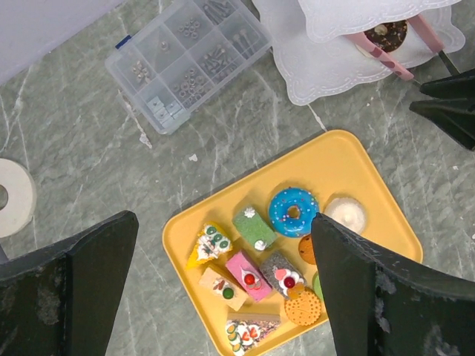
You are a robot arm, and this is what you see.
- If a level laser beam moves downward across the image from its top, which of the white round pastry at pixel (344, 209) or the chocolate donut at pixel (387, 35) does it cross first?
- the chocolate donut
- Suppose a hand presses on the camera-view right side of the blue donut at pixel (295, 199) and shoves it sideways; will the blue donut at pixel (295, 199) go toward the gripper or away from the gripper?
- toward the gripper
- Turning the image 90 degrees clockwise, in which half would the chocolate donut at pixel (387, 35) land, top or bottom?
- bottom
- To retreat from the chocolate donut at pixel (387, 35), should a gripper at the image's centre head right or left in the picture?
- left
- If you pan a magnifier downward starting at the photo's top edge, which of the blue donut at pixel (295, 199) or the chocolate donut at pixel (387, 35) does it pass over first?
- the chocolate donut
